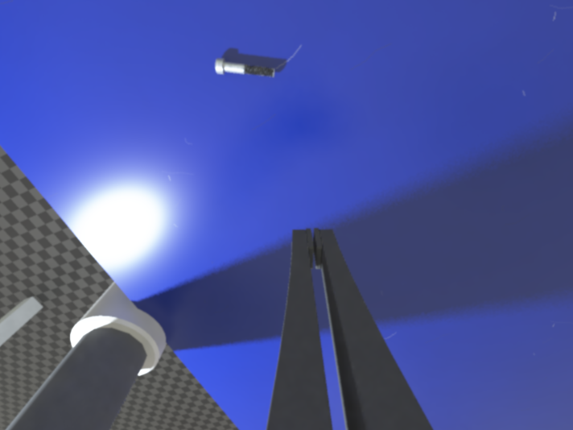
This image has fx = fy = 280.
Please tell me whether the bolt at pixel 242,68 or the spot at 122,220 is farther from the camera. spot at 122,220
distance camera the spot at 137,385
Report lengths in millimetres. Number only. 1844
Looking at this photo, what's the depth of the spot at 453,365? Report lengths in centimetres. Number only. 31.3
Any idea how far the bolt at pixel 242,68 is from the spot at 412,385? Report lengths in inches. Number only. 14.8
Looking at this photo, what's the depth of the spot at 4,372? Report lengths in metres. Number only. 1.819
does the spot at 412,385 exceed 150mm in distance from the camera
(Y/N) Y.
